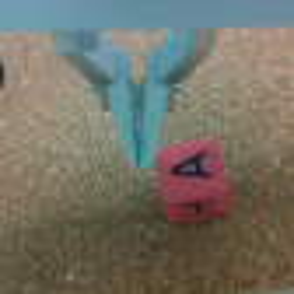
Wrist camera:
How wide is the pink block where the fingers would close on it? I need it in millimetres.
Approx. 31 millimeters.
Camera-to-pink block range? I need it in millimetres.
Approx. 190 millimeters.
